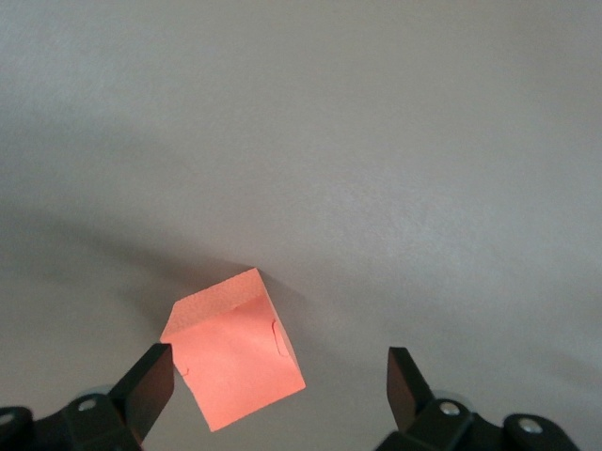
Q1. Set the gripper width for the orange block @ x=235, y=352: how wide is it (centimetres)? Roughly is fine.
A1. about 6 cm

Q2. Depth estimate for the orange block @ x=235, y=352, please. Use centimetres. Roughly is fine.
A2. about 19 cm

